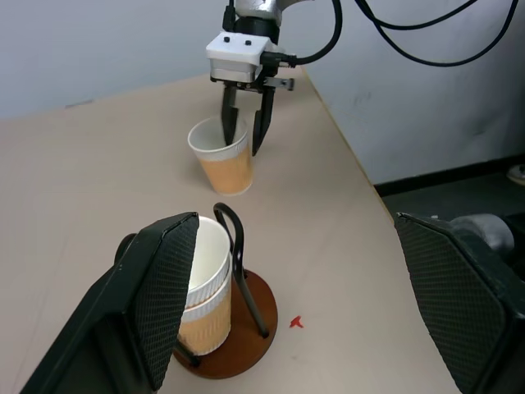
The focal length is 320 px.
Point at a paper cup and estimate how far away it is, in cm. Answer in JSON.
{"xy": [226, 164], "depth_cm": 37.5}
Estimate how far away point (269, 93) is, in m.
0.355
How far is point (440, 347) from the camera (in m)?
0.080
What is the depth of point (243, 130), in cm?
38.1
